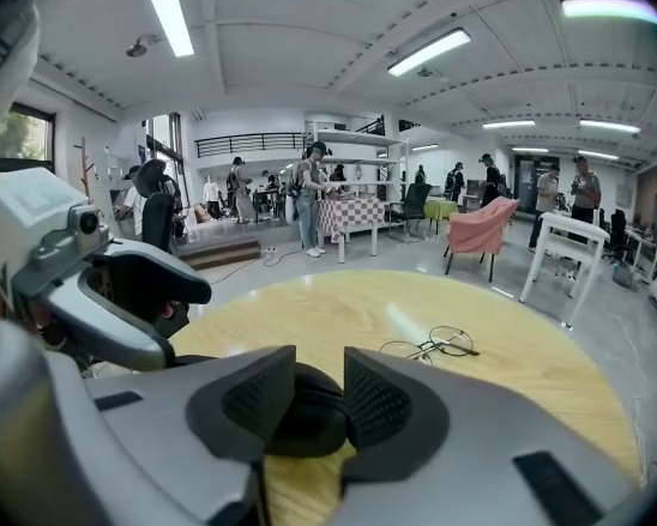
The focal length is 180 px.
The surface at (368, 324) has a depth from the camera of 237 millimetres.
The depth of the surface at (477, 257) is 2191 millimetres.
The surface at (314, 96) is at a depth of 2705 millimetres.
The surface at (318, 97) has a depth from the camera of 2737 millimetres.
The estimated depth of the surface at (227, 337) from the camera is 220 millimetres.
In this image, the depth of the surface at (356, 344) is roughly 206 millimetres.
